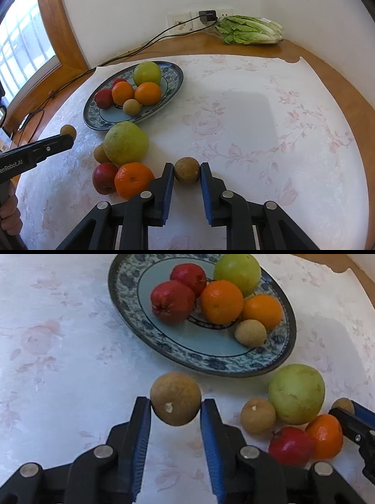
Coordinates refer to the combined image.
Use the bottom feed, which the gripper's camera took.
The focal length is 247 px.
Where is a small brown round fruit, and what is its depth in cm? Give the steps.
Position in the image: (176, 409)
Opposite edges: (169, 372), (183, 425)
Size in pixels = sqrt((183 - 169)**2 + (425 - 372)**2) = 55 px
True size ~ 2.7 cm
Depth = focal length * true size / size in pixels = 247 * 2.7 / 55 = 12.1 cm
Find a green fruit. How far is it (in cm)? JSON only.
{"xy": [237, 272], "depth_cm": 20.3}
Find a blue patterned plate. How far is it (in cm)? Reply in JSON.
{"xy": [207, 363], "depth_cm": 17.2}
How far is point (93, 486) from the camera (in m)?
0.062
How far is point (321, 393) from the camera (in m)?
0.148
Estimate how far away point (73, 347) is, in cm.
16.4
